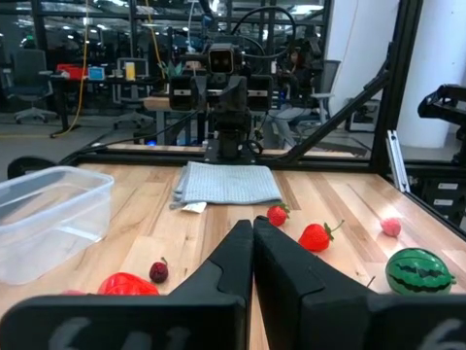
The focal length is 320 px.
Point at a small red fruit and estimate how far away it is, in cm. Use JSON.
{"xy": [158, 271], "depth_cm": 37.2}
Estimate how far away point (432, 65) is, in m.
4.09
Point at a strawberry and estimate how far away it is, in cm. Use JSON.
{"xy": [316, 237], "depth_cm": 43.2}
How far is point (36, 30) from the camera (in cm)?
442.9
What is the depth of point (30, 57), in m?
4.49
